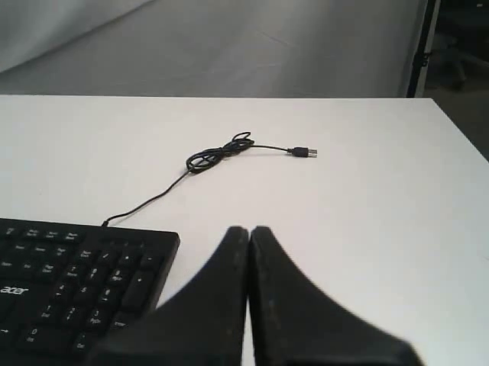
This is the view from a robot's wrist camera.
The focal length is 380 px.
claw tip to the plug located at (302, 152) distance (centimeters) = 37
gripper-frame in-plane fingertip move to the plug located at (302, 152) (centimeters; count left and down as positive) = [-8, 8]
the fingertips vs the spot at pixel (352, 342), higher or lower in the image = higher
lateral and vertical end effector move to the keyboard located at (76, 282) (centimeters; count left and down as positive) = [13, 11]
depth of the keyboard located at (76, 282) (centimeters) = 29
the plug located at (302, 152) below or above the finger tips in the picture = above
